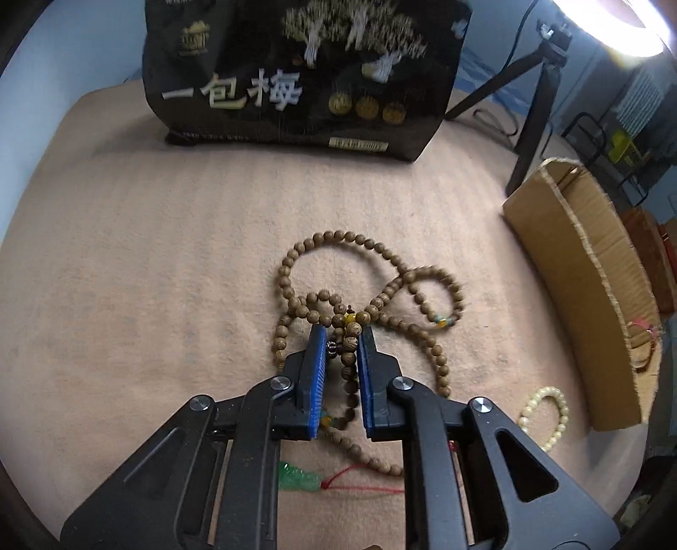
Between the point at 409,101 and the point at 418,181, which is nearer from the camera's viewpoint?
the point at 409,101

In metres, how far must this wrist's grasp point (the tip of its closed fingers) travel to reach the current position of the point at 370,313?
0.021

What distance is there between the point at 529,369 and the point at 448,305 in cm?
8.6

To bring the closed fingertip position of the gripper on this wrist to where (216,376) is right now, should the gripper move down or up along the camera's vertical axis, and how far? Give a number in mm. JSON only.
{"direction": "down", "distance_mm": 21}

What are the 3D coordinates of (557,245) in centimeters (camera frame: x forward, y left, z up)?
(14.7, -16.7, 1.7)

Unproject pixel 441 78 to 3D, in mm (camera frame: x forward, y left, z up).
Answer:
(139, -72, 134)

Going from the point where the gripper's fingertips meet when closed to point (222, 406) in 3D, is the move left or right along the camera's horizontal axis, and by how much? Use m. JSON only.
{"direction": "left", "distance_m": 0.038}

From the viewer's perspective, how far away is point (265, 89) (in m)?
0.148

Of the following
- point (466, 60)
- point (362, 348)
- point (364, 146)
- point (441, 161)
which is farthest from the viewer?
point (466, 60)

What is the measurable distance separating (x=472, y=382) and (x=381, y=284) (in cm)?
8.4

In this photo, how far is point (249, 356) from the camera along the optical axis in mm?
122

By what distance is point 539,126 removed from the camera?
172 mm

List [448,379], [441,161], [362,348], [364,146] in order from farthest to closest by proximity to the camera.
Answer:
[441,161]
[364,146]
[448,379]
[362,348]

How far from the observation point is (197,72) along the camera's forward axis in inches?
5.02

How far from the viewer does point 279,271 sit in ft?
0.467

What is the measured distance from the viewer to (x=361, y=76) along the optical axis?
14.3cm

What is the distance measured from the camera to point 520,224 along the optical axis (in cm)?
18.2

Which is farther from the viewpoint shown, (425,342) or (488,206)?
(488,206)

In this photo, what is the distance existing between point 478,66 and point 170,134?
0.887 meters

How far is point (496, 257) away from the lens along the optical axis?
0.582ft

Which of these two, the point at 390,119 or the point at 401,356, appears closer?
the point at 401,356

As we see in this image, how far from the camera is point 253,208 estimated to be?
160 mm

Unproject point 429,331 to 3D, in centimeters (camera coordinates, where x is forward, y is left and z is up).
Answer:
(14.3, -5.2, -3.8)

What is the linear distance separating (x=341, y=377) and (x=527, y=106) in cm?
78.0

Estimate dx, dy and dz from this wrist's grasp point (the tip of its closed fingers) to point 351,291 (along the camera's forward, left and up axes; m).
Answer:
(0.016, -0.007, 0.021)

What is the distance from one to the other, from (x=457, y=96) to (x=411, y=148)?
0.244 m

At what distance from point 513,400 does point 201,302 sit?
205mm
